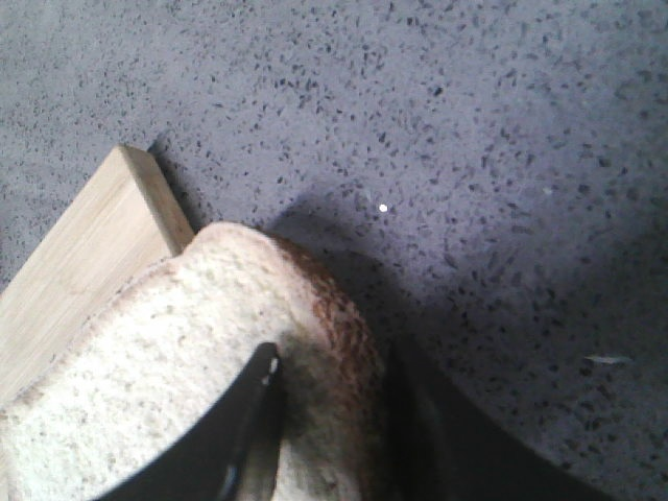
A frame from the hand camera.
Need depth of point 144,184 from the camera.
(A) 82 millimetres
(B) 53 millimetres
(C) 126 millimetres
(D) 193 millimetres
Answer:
(D) 193 millimetres
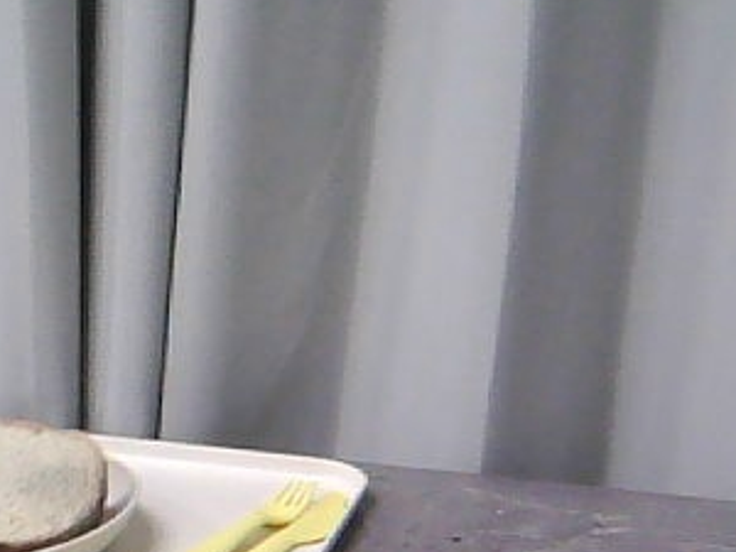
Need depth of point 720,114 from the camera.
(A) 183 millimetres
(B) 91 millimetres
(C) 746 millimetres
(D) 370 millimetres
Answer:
(C) 746 millimetres
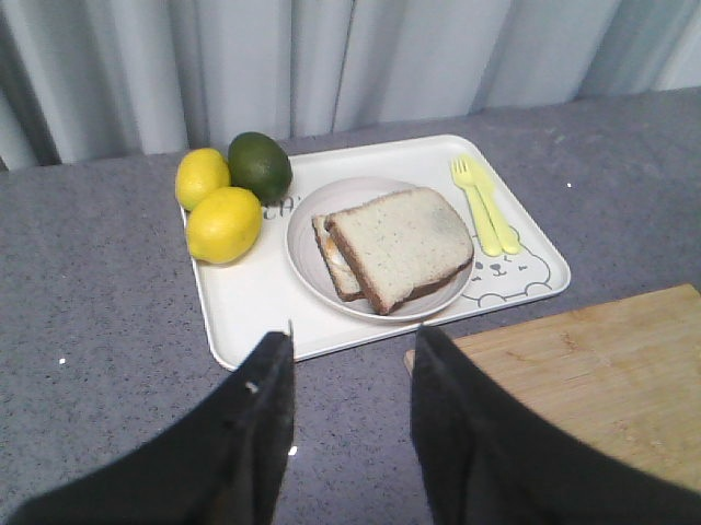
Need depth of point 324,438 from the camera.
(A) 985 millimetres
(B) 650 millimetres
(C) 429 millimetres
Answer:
(C) 429 millimetres
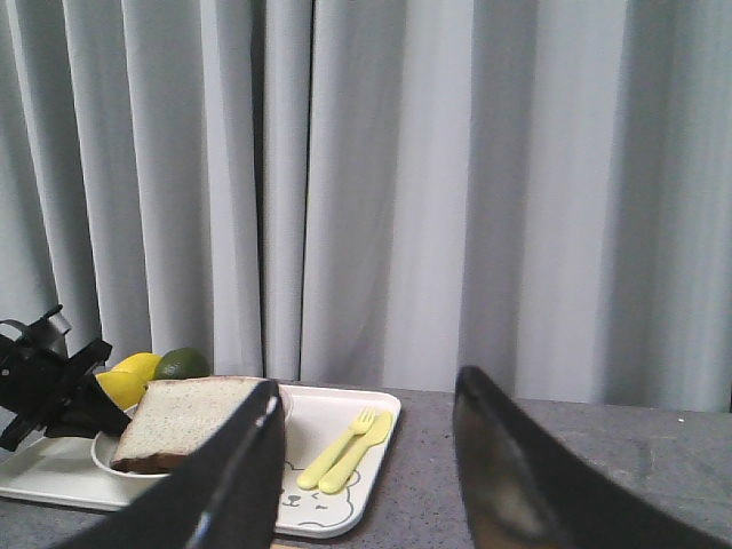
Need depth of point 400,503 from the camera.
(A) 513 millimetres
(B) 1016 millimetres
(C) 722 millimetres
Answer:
(A) 513 millimetres
